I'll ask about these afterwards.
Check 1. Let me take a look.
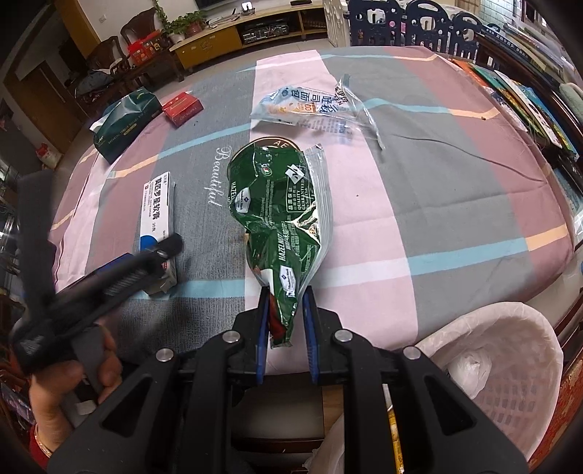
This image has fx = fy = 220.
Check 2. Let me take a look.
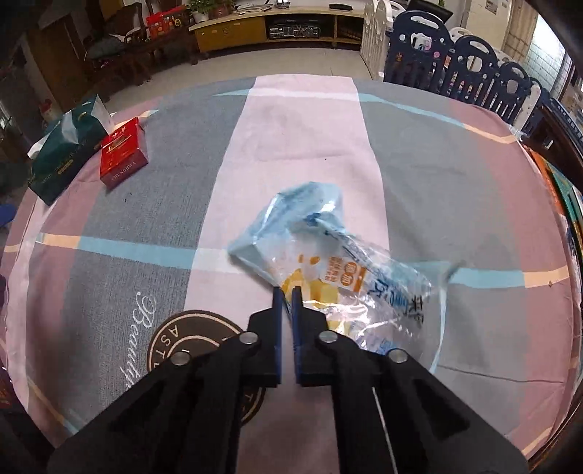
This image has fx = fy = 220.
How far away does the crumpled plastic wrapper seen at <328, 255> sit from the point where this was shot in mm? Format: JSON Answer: {"answer_mm": 123}
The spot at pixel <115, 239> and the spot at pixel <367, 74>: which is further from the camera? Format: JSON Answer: {"answer": "spot at pixel <367, 74>"}
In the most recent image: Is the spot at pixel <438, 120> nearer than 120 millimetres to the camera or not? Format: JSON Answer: {"answer": false}
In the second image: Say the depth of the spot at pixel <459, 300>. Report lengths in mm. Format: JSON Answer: {"answer_mm": 115}
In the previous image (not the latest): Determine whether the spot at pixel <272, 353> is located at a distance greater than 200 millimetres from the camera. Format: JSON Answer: {"answer": false}
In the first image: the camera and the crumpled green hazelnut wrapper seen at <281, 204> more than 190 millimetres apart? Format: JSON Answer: {"answer": false}
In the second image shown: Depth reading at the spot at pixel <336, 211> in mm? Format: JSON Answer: {"answer_mm": 133}
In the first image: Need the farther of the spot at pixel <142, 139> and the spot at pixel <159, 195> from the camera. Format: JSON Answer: {"answer": "spot at pixel <142, 139>"}
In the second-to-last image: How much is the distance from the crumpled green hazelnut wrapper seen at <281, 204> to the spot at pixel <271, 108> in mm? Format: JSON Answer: {"answer_mm": 160}
